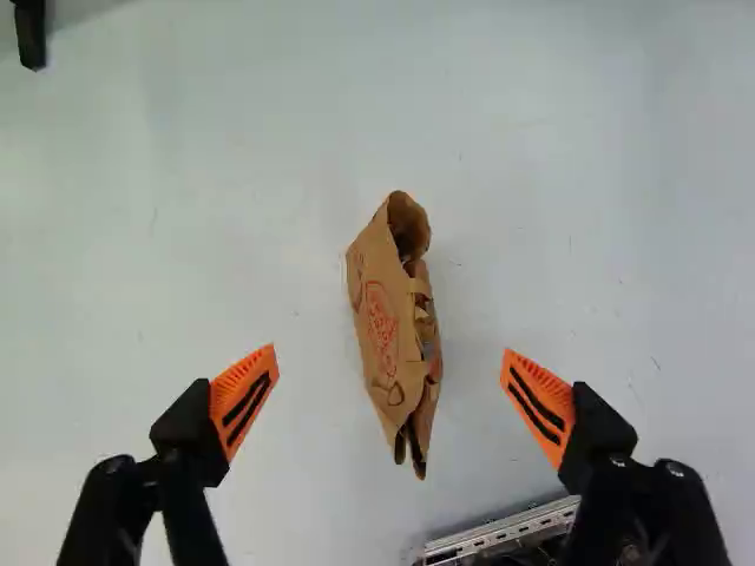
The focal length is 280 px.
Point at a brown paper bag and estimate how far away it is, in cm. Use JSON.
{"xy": [386, 271], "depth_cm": 44.4}
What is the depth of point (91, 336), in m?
0.794
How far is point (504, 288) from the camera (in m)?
0.671
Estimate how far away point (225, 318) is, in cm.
74.7
